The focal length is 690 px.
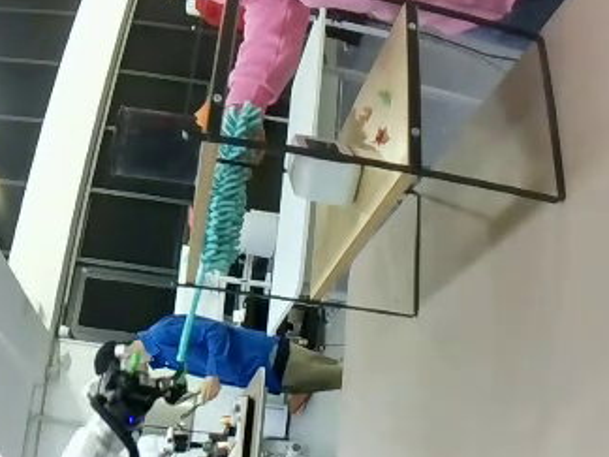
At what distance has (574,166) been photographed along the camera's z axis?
1.869ft

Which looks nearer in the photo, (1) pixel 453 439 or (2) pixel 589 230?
(2) pixel 589 230

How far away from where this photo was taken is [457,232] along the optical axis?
32.63 inches

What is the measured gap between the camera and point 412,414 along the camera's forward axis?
88.0 centimetres

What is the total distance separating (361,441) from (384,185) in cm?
63.1

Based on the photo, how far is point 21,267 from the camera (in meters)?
4.364

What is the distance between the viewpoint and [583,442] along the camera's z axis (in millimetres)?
477

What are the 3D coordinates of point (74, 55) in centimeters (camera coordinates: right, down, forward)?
(-160.1, -126.3, 457.6)

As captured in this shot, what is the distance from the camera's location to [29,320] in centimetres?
470.9

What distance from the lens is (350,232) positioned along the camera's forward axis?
27.73 inches

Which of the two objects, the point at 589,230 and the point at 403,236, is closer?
the point at 589,230

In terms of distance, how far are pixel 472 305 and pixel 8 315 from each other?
4216mm

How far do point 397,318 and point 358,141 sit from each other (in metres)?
0.387

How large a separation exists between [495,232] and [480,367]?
0.475 feet

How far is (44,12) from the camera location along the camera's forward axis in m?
4.529

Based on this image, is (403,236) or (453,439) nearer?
(453,439)

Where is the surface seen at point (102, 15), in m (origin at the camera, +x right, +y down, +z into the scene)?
(-1.424, -1.568, 4.655)
